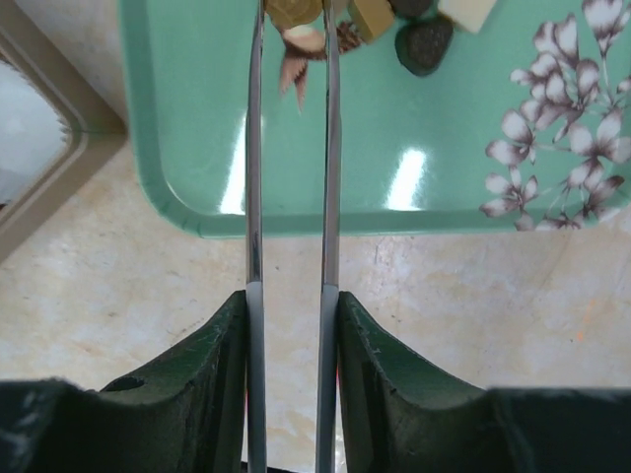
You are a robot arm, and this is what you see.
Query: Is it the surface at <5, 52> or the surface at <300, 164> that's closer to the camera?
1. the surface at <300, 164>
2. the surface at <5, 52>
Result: 2. the surface at <5, 52>
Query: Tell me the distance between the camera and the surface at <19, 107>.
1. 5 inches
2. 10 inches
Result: 2. 10 inches
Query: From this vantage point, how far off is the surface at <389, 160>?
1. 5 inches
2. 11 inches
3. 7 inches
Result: 2. 11 inches
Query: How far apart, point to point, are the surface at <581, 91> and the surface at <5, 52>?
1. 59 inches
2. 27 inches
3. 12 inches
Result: 3. 12 inches
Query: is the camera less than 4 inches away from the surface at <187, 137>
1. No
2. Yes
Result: 1. No
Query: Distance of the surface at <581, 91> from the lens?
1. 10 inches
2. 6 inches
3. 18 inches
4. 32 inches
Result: 1. 10 inches
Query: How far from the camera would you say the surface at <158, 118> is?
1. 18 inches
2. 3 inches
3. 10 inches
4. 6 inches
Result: 3. 10 inches
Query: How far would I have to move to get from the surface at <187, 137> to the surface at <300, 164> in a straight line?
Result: 3 inches.
